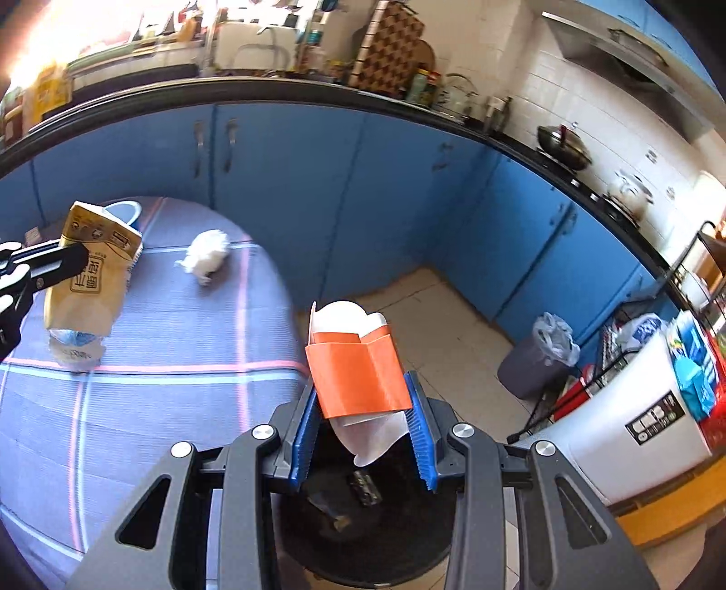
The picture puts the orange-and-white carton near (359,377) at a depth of 105 mm.
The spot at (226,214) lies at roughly 532 mm from the camera.
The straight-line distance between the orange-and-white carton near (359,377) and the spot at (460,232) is 1274 mm.
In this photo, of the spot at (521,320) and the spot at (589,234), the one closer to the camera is the spot at (589,234).
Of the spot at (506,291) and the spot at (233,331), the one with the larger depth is the spot at (506,291).
